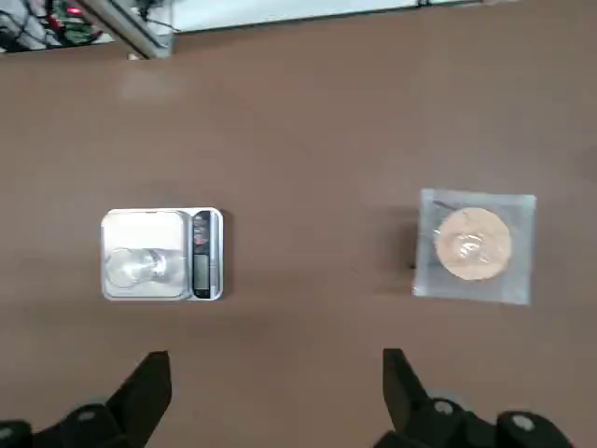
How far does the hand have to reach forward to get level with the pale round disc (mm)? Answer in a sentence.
To be level with the pale round disc, the gripper must still advance 256 millimeters.
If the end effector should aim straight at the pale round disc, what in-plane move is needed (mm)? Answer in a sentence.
The lateral and vertical move bringing the gripper in line with the pale round disc is 205 millimeters right and 6 millimeters up.
